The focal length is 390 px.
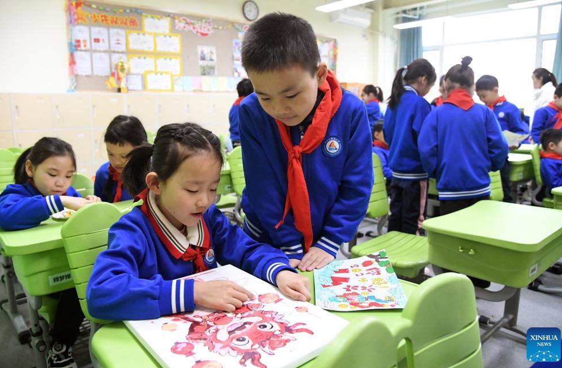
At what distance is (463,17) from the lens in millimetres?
8506

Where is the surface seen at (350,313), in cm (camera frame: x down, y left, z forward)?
(26, -14, 80)

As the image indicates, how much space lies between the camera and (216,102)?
5847 mm

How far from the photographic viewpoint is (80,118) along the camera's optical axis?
15.2 ft

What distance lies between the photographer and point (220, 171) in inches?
41.0

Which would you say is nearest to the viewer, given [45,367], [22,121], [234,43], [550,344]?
[550,344]

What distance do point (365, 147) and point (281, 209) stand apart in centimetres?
29

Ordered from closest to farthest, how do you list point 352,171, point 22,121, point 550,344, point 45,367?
point 550,344 < point 352,171 < point 45,367 < point 22,121

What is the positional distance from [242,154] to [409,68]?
1.97 meters

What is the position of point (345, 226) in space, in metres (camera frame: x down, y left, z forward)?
(0.12, -0.18, 1.11)

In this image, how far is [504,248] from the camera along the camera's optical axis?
1467 mm

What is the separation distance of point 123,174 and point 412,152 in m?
1.99

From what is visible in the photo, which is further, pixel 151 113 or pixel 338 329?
pixel 151 113

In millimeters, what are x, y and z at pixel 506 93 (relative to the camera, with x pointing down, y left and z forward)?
(-1907, -4723, 8266)

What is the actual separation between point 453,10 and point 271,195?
9.22 metres

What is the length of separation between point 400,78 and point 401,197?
32.5 inches

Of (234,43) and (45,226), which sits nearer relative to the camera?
(45,226)

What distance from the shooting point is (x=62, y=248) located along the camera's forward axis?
1.44m

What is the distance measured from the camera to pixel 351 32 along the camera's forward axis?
8.32 m

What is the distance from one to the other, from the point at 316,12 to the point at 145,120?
4204mm

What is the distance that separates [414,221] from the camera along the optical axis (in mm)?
2720

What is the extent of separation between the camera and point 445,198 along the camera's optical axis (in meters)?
2.45

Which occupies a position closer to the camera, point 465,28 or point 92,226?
point 92,226
